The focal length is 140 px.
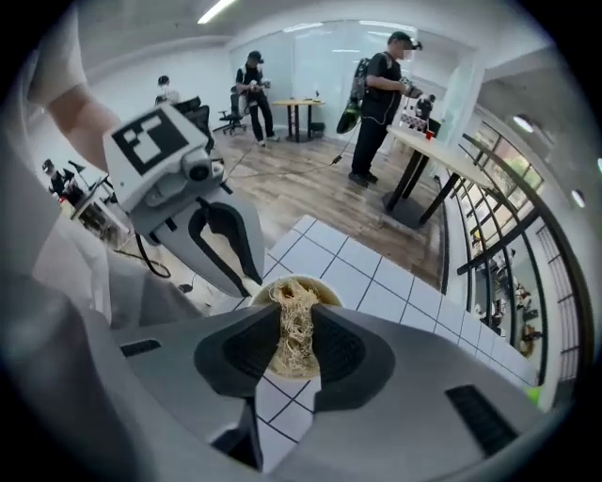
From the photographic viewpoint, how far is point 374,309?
182 millimetres

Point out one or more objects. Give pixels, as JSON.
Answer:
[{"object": "round table", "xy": [442, 152]}]

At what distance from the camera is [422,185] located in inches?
65.95

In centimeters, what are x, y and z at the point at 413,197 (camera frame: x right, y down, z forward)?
(148.9, -49.6, 149.9)

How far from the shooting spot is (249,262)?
0.135 meters

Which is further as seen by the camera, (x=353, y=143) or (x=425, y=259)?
(x=353, y=143)

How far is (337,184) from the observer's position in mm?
1616

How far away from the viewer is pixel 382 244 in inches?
44.38

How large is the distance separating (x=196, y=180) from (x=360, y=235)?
4.135ft

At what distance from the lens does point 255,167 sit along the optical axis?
6.234 ft

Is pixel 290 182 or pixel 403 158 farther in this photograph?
pixel 403 158

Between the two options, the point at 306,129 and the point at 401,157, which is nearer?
the point at 401,157

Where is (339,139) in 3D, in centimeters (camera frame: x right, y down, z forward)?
(87.4, -200.7, 258.6)

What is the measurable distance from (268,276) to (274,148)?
105.41 inches

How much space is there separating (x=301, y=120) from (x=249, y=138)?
47.63 inches

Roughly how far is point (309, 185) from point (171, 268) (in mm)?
1645

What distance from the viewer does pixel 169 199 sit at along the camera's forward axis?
99 millimetres

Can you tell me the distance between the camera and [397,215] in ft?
4.291
